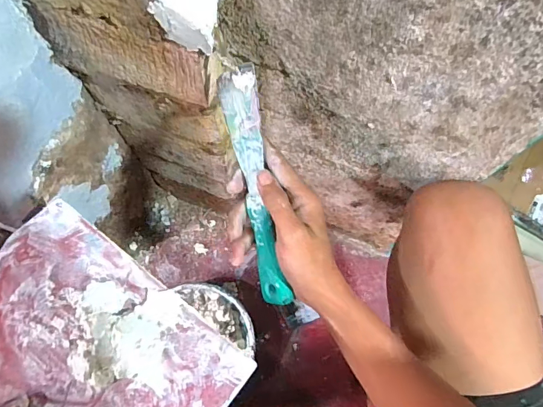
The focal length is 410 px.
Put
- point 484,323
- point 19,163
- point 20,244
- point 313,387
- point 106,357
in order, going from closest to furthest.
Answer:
point 106,357 < point 20,244 < point 484,323 < point 19,163 < point 313,387

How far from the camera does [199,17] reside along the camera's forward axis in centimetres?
29.6

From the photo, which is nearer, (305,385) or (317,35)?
(317,35)

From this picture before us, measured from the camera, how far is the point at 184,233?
0.770 m

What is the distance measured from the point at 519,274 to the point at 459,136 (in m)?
0.147

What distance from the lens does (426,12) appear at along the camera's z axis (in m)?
0.269

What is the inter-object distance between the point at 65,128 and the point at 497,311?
49.9 cm

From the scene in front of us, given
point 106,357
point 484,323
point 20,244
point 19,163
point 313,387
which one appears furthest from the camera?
point 313,387

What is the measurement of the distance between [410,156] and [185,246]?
1.545ft

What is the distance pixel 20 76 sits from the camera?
38.2 centimetres

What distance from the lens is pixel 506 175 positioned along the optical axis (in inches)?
35.58

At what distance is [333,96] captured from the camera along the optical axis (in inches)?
15.38

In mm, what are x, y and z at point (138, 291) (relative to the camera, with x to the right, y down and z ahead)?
(-102, 68, 313)

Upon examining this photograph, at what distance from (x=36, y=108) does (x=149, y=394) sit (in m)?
0.309

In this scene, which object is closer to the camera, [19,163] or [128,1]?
[128,1]

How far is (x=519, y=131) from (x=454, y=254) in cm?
12.1

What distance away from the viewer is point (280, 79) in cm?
40.1

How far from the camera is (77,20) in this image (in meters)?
0.349

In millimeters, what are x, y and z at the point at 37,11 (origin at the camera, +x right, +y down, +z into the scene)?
(-208, -170, 361)

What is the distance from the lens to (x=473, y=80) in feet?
1.001

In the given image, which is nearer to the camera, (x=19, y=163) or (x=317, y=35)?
(x=317, y=35)

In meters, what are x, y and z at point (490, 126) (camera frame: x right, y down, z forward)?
(0.184, -0.065, 0.343)

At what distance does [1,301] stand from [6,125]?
18.0cm
